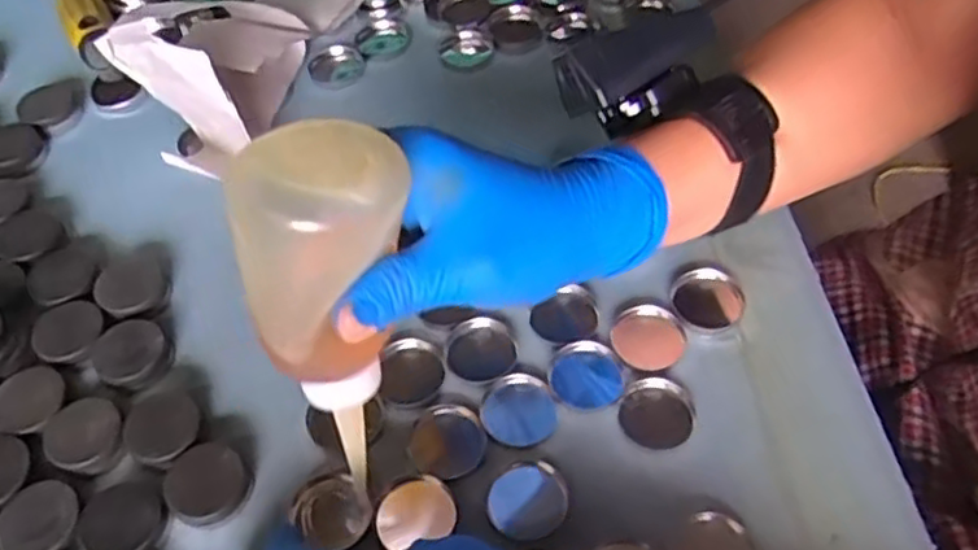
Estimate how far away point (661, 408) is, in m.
0.361
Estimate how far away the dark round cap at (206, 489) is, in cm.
35.0
